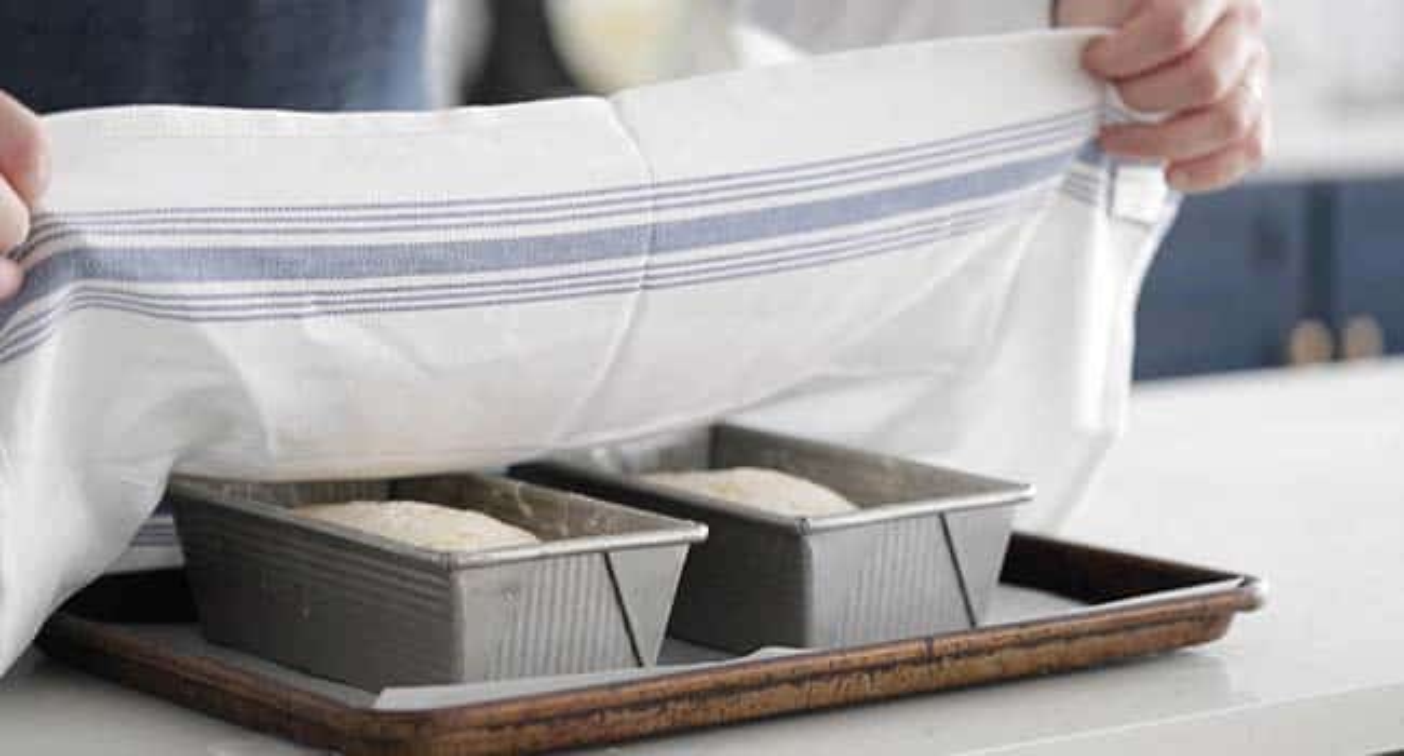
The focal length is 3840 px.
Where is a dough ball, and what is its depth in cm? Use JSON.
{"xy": [422, 523], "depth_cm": 177.7}
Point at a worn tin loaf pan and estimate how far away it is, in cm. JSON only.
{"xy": [424, 588], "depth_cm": 169.1}
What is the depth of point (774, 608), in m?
1.795
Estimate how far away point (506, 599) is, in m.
1.693
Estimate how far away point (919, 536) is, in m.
1.823
